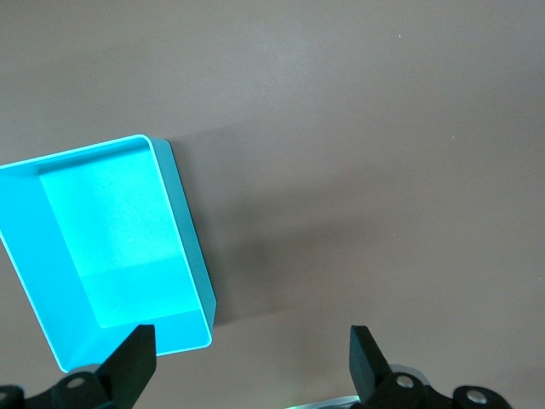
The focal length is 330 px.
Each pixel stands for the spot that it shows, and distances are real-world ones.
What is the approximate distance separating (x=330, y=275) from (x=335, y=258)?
3.3cm

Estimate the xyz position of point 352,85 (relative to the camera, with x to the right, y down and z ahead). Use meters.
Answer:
(0.117, -0.185, 0.496)

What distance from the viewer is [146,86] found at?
49.4 cm

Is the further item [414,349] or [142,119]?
[414,349]

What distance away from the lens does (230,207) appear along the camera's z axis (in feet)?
1.780

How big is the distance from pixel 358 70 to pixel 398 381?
1.555 ft

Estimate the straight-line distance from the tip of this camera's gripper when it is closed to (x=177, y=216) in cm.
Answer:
33.1

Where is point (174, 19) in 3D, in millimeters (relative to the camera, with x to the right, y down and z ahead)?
(-145, -272, 471)

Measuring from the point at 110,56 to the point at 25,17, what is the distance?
124 mm

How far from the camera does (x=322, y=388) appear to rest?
0.634m

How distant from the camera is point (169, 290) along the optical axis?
57.6 centimetres

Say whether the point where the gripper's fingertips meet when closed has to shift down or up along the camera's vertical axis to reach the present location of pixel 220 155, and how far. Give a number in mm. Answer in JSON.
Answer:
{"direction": "up", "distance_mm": 145}

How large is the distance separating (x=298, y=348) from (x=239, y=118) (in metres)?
0.422

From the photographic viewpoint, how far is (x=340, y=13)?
471 millimetres

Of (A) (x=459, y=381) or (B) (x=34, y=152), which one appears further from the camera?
(A) (x=459, y=381)

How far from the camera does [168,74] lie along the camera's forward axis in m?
0.490

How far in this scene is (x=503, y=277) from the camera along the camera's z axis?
0.579 metres

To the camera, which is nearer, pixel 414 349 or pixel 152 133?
pixel 152 133

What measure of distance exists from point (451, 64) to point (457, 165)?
0.155 metres

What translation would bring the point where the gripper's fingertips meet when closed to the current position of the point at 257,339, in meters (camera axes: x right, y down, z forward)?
(-0.022, 0.179, 0.441)

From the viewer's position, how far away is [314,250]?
1.846 ft

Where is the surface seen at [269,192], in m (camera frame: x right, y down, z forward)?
(-0.009, -0.026, 0.536)

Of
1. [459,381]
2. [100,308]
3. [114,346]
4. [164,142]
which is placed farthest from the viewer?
[459,381]

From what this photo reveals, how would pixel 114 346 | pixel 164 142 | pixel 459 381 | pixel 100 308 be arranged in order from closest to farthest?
pixel 164 142 < pixel 114 346 < pixel 100 308 < pixel 459 381

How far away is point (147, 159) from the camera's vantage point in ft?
1.702

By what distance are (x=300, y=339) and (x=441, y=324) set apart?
26.1cm

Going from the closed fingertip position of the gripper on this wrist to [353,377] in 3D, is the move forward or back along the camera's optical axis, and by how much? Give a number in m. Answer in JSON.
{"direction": "back", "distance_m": 0.021}
